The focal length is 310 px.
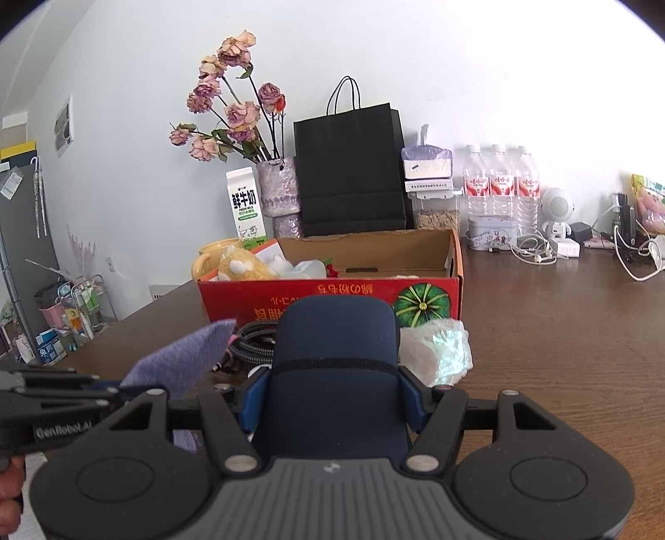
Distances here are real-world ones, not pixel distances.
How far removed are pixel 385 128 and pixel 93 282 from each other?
1836 mm

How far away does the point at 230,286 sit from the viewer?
371 mm

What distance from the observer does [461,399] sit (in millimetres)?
85

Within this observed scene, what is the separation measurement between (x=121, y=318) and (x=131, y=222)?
0.709 m

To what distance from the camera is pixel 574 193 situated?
55.6cm

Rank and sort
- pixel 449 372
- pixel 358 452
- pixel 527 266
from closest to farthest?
pixel 358 452
pixel 449 372
pixel 527 266

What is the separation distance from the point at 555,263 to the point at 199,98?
2.953 feet

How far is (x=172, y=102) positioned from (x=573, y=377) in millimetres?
1331

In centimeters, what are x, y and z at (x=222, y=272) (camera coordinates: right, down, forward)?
(-15.5, -3.8, 41.2)

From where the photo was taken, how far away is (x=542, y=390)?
21.4 cm

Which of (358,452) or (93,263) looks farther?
(93,263)

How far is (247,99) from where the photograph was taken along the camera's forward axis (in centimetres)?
76.9

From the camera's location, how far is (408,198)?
650 mm

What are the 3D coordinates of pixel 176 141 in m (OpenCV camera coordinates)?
(-0.441, -0.445, 0.708)

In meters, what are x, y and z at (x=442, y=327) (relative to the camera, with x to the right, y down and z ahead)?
(0.083, 0.022, 0.228)

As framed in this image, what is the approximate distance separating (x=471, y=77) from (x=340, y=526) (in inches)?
32.56

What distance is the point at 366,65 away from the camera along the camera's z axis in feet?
2.041

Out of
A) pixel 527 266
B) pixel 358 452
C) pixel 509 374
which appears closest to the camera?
pixel 358 452

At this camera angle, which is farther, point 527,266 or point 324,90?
point 324,90

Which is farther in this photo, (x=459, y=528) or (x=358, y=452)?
(x=358, y=452)

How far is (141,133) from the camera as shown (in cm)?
97.8

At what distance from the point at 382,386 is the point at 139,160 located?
4.628ft

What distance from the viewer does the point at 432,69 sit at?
57.0 cm
